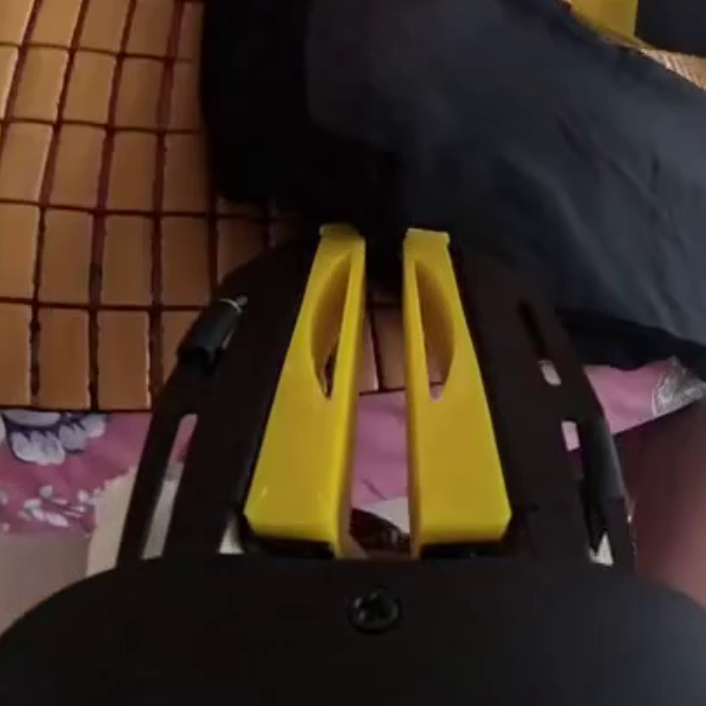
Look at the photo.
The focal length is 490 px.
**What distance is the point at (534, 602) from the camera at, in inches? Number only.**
2.1

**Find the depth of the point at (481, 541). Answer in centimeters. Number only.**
6.9

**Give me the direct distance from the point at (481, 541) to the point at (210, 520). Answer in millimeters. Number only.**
39

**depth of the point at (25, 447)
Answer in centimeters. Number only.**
20.0

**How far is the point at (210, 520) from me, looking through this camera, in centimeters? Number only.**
6.9

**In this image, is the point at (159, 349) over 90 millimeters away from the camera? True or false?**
true

